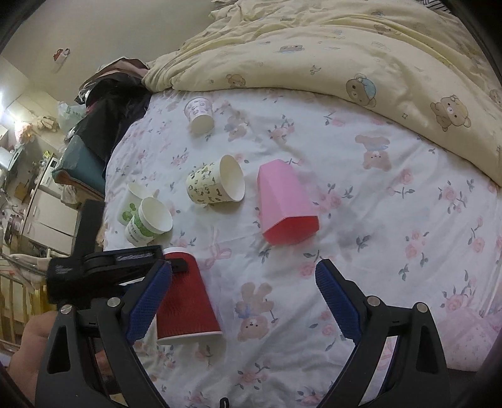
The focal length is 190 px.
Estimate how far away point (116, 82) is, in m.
0.76
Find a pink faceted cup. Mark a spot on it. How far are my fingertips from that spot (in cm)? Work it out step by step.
Where the fingertips would meet: pixel (244, 261), depth ≈ 12.9 cm
Pink faceted cup: pixel (282, 204), depth ≈ 19.7 cm
Forward = object depth − fingertip depth = 19.7 − 12.9 = 6.8 cm
Right of the fingertips ≈ 4.0 cm
Down from the fingertips ≈ -4.1 cm
Straight-line distance = √(forward² + right² + down²) = √(6.8² + 4.0² + (-4.1)²) = 8.9 cm
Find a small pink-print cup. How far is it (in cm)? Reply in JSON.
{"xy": [200, 114], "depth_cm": 37.7}
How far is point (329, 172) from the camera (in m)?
0.24
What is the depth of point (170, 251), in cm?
25.5
